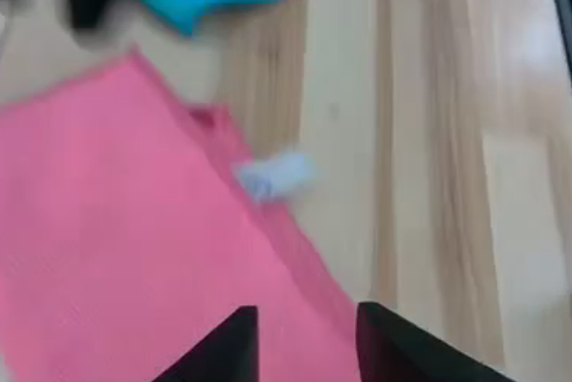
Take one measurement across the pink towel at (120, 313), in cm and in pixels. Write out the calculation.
Physical size: about 11.2 cm
Edges: (11, 373), (291, 220)
Size in the image = sqrt((291 - 11)^2 + (373 - 220)^2) = 319 px
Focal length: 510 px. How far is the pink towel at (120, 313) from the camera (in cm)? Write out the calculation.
Distance = focal length * physical size / size in the image = 510 * 11.2 / 319 = 17.9 cm
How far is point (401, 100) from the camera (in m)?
0.236
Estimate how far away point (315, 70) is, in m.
0.235
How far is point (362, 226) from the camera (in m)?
0.206
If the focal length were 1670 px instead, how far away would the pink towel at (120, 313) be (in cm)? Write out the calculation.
Distance = focal length * physical size / size in the image = 1670 * 11.2 / 319 = 58.6 cm
